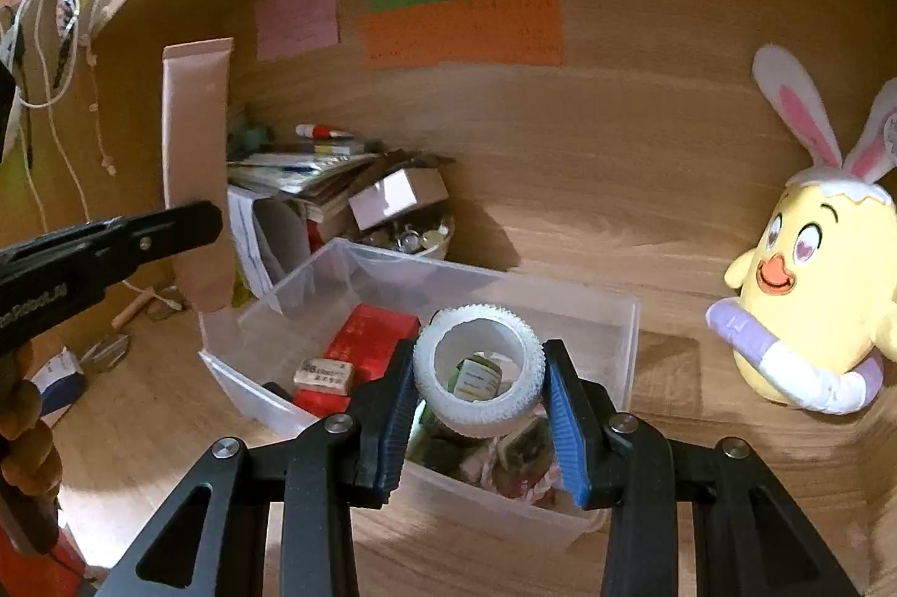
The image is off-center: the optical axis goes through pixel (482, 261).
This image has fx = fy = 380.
Find the white tape roll in the camera frame (x right, y down, z forward) and report its coordinates in mm.

(-6, 23, 115)

What is the camera-relative position of the chick plush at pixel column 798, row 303, in mm, with the axes x right, y down, z forward?

(206, 29, 179)

